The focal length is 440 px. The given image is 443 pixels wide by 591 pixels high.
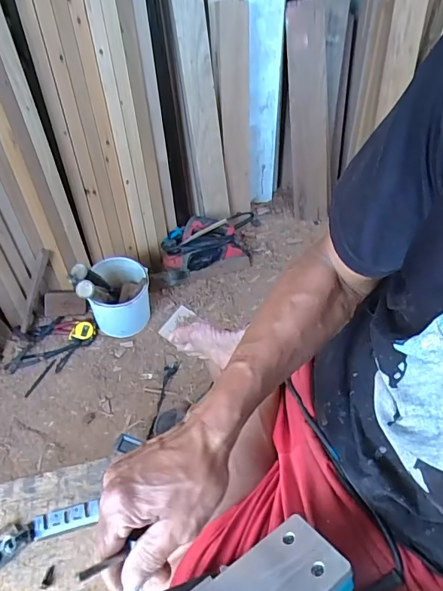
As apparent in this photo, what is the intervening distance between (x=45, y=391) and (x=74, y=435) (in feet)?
0.529

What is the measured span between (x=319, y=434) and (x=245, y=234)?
1158mm

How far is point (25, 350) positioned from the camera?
1.311 m

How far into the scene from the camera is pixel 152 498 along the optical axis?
1.025 feet

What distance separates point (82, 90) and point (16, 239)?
442 mm

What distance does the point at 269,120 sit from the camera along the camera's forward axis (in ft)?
5.316

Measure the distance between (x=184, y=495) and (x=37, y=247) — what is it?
3.621 ft

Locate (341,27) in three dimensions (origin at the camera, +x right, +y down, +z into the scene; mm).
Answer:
(452, -1007, 1642)

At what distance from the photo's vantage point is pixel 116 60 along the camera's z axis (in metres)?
0.976

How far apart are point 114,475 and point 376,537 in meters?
0.275

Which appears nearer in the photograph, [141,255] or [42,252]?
[42,252]

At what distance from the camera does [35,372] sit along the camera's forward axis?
1.287 meters

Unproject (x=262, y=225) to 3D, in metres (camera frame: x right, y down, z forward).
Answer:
(0.155, -0.262, 1.645)

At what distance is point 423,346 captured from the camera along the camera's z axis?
0.322m

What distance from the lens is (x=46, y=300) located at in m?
1.344

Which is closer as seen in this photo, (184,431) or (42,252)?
(184,431)

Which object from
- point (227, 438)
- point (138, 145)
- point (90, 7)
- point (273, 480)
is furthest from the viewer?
point (138, 145)

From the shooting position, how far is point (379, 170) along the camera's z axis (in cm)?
32.4

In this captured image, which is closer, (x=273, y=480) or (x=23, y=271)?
(x=273, y=480)

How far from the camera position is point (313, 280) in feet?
1.338

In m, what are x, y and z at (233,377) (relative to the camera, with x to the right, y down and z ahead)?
(0.010, 0.069, 0.368)

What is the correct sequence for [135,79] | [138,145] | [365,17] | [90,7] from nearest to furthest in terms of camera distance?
[90,7], [135,79], [138,145], [365,17]

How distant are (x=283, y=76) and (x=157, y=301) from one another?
96.2cm
